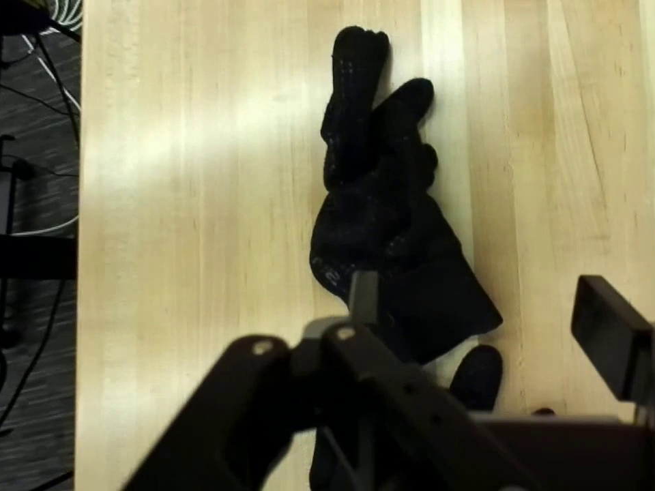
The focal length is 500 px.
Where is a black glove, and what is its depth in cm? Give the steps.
Pixel: (384, 234)
Edges: (333, 49), (426, 361)
Size in pixels = √((426 - 333)² + (361 - 49)²) = 326 px
True size ≈ 19.7 cm
Depth = focal length · true size / size in pixels = 500 · 19.7 / 326 = 30.2 cm
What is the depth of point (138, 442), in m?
0.351
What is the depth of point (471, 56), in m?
0.322
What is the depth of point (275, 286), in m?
0.337
